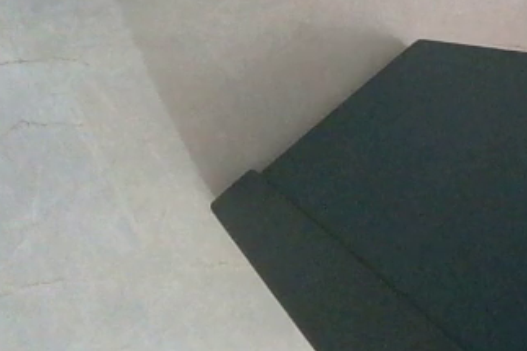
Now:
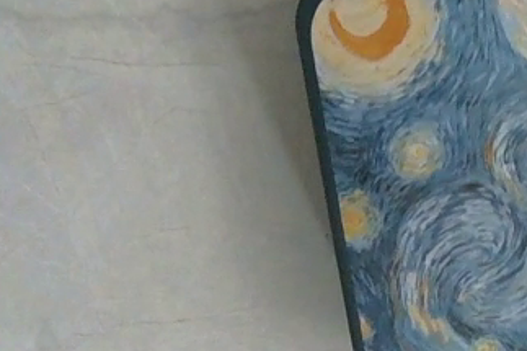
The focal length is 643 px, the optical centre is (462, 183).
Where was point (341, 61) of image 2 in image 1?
moved
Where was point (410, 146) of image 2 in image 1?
moved
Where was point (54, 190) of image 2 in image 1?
out of view
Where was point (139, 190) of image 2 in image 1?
out of view
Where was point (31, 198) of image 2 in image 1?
out of view
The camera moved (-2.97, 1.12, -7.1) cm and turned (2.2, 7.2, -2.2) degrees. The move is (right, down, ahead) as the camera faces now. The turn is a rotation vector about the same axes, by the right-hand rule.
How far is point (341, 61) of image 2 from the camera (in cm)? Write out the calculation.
In image 1: it moved, so can't triangulate
Estimated depth ~ 16.5 cm
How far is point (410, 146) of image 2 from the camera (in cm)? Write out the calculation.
In image 1: it moved, so can't triangulate
Estimated depth ~ 17.6 cm
